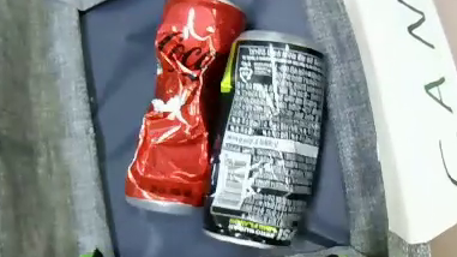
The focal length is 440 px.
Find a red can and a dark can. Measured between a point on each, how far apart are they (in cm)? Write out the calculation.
Red can: pixel (167, 179), depth ≈ 23.4 cm
Dark can: pixel (274, 81), depth ≈ 22.2 cm
Difference in the image plane ≈ 7.6 cm
Depth difference = 23.4 - 22.2 = 1.2 cm
Distance = sqrt(difference in the image plane^2 + depth difference^2) = sqrt(7.6^2 + 1.2^2) = 7.7 cm
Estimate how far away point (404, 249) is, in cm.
15.9
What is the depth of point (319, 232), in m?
0.24
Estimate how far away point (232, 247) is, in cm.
26.6
